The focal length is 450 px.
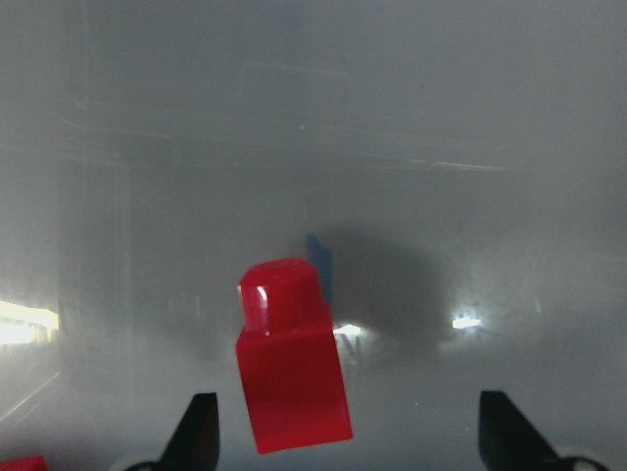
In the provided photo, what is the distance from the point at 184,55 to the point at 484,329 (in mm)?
151

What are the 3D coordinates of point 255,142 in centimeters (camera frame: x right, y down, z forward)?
(-2.3, -3.3, 16.5)

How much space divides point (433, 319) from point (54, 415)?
15.3 centimetres

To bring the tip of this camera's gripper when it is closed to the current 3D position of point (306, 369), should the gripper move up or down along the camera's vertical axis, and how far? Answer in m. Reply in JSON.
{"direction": "up", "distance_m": 0.018}

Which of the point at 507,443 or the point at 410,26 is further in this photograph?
the point at 410,26

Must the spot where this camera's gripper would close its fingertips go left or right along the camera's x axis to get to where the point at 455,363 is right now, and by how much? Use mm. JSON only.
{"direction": "right", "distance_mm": 42}

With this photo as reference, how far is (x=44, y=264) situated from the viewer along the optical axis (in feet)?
0.552

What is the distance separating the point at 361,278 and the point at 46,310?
0.120 m

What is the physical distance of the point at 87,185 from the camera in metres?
0.165

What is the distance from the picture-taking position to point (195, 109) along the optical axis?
16.2 centimetres

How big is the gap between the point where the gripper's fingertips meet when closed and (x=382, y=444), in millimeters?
37

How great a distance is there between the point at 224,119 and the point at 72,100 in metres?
0.054

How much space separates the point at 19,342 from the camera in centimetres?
17.2

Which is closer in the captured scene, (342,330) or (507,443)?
(507,443)

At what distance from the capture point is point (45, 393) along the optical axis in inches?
6.90

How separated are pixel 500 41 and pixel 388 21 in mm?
41

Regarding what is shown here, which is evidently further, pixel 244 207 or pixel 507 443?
pixel 244 207

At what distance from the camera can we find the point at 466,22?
16.1 cm

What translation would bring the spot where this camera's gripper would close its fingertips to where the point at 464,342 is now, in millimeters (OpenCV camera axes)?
(46, -16, 18)

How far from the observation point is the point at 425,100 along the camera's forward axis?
164 millimetres

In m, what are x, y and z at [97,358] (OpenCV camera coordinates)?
(-0.085, 0.047, 0.174)

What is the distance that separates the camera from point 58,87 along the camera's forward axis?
160mm

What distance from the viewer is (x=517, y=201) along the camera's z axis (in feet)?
0.560

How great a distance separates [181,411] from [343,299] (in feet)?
0.254

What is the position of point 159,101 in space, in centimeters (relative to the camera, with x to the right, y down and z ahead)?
(-5.6, -4.8, 16.1)
